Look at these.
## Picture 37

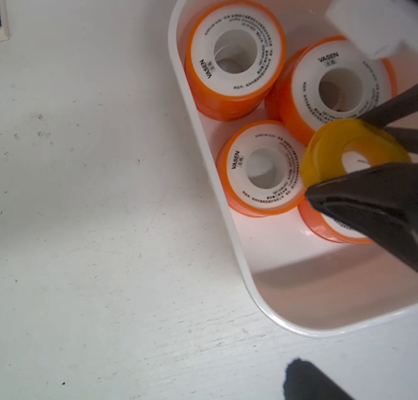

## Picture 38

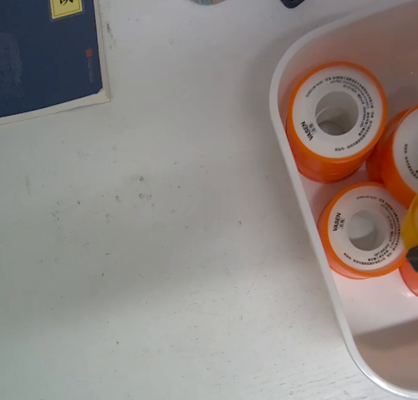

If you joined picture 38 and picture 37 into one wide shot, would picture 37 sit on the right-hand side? Yes.
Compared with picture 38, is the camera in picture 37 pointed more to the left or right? Right.
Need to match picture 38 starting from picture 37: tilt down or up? Up.
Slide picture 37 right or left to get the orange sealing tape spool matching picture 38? Right.
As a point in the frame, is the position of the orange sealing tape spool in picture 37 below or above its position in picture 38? Above.
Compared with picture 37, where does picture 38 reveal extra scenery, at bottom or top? Top.
